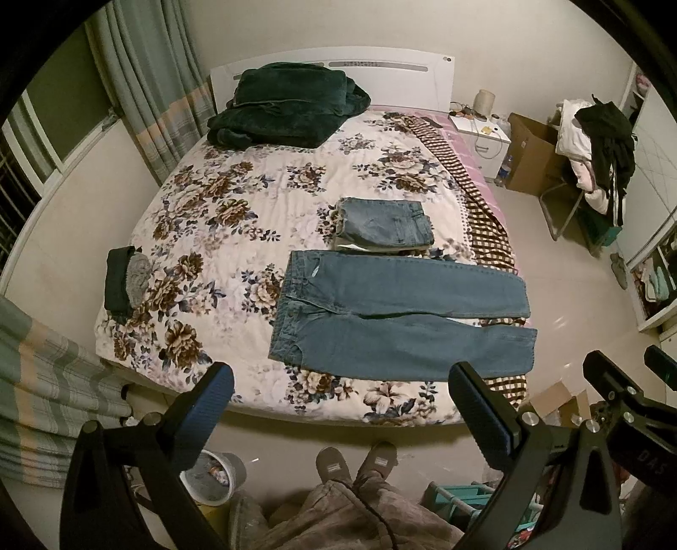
If I'm looking through this camera, how far away is the spot at pixel 382,448? Report lengths in cm. -> 92
camera to the spot at pixel 371,294 distance pls
Report lengths in cm. -> 78
Is the spot at pixel 181,356 more remote from the camera than the spot at pixel 282,123? -> No
How much distance separates the camera from the spot at pixel 436,129? Report lengths in cm. -> 130
Depth estimate for the spot at pixel 531,147, please. Report lengths in cm. -> 131
Find the distance between the spot at pixel 542,337 and the camera. Report lengths in cm. -> 115
How much is the distance from the spot at pixel 531,147 to the spot at pixel 282,123? Report lengths in cm. -> 173
How much distance lies between the spot at pixel 542,337 and the spot at pixel 181,356, point to point? Report lengths in cm. -> 176
